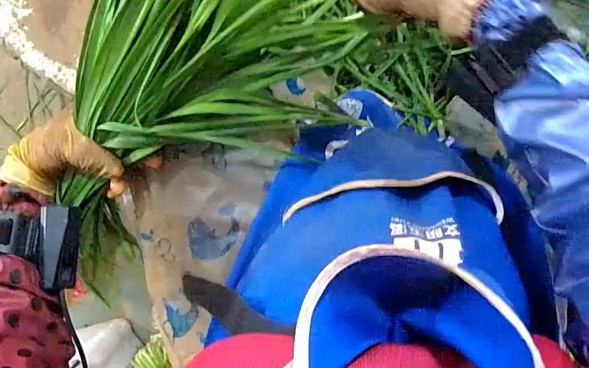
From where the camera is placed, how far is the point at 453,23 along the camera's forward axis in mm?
263

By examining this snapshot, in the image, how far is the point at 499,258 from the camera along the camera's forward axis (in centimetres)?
27.5

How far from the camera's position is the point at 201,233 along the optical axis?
1.161 ft

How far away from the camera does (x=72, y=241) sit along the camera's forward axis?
0.967 ft

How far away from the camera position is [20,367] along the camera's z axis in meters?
0.209

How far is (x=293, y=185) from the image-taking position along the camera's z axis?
0.361m

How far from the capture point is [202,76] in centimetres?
30.6

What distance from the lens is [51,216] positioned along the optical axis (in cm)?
29.0

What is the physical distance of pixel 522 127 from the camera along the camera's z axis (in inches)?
9.46
